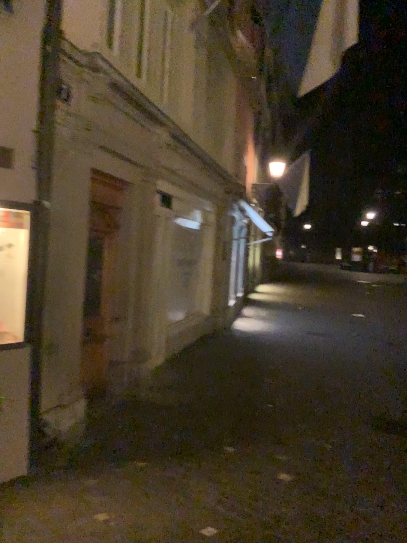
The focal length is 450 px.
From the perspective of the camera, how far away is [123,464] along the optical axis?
3.52 m

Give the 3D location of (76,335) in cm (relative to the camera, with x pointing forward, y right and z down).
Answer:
(392, -109, 60)

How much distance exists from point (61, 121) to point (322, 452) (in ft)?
11.7

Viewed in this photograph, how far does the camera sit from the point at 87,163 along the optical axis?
3.93 metres

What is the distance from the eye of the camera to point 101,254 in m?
4.93

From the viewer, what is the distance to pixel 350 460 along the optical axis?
395 centimetres

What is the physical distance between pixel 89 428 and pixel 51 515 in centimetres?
137

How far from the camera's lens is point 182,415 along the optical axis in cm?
472

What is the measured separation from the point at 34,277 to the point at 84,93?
61.1 inches

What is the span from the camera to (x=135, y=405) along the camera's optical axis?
4.89m

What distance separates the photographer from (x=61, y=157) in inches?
136

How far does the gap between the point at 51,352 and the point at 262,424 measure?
2.33 m

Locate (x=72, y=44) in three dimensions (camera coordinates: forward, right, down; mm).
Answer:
(3404, -979, -1655)

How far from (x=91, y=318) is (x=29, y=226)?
74.6 inches

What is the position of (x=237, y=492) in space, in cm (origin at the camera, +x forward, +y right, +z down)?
(326, 25, 162)

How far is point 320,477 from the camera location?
141 inches

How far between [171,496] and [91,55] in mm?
3317

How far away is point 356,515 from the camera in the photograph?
3.09m
